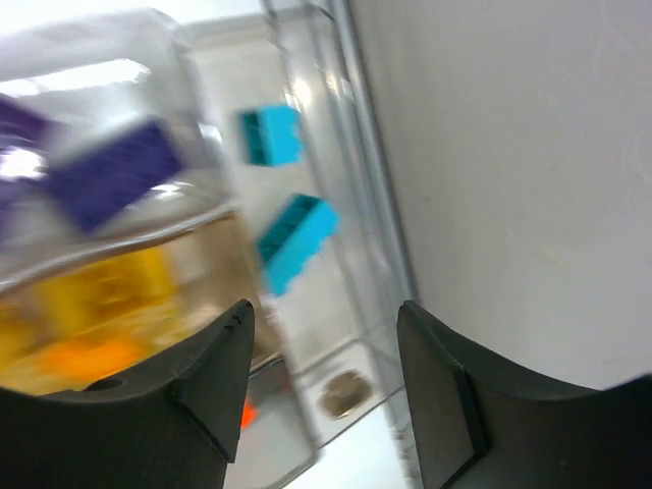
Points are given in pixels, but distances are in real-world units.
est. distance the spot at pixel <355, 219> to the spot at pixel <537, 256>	13 centimetres
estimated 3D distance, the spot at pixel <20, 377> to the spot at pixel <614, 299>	32 centimetres
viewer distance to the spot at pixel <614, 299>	24 centimetres
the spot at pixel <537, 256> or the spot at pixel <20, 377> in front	The spot at pixel <20, 377>
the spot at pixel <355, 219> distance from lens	31 centimetres
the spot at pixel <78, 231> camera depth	18 centimetres
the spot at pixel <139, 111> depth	20 centimetres
